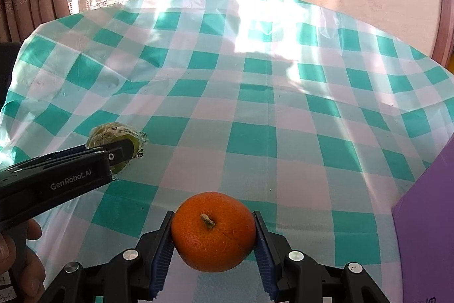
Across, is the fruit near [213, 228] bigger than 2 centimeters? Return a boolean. True
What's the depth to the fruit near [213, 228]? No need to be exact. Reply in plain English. From the viewpoint of this photo, the fruit near [213, 228] is 9 centimeters away.
